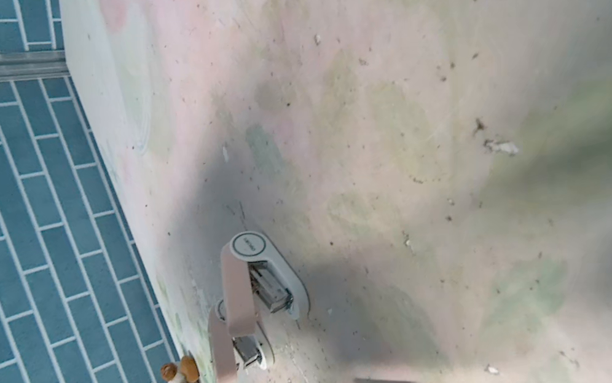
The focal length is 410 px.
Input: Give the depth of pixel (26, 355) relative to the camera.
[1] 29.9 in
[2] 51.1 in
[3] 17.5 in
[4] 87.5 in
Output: 1
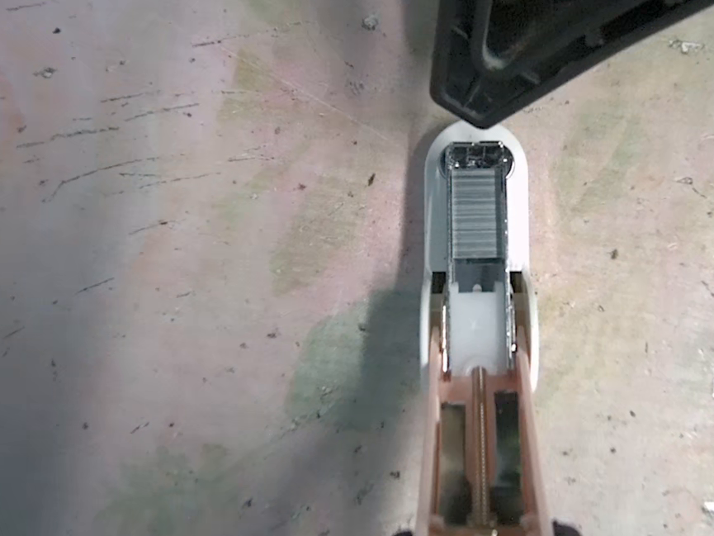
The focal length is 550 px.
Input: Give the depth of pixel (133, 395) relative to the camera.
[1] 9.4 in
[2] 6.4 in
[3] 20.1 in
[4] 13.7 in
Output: 2
